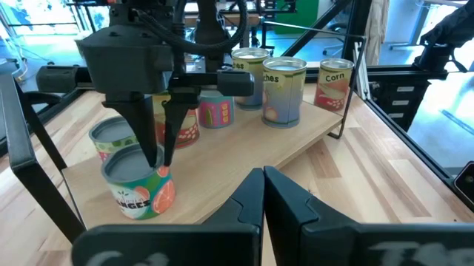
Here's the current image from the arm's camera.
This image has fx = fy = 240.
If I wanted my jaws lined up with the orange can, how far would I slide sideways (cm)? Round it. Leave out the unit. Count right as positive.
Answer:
-11
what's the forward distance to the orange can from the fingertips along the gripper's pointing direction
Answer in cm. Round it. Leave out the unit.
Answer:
10
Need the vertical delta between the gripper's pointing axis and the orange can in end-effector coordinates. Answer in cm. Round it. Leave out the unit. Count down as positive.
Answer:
7
